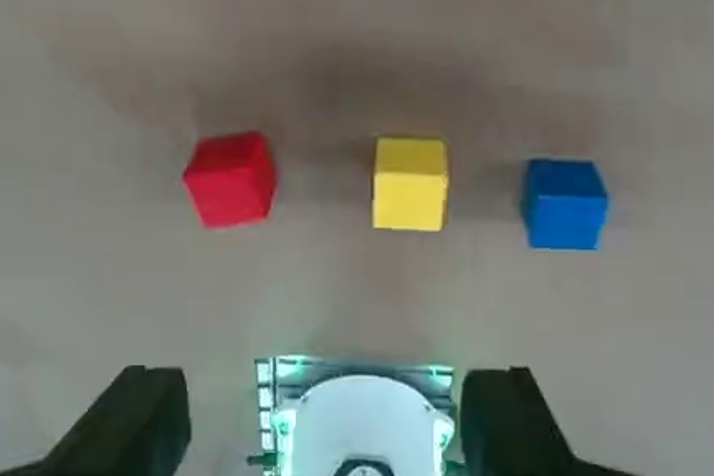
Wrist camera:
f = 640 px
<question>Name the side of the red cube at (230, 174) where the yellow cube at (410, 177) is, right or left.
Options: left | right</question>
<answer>right</answer>
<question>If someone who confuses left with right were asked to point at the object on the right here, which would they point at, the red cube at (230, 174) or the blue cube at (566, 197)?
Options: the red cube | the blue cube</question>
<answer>the red cube</answer>
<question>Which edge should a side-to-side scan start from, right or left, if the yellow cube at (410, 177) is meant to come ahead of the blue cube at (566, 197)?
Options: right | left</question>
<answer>left</answer>
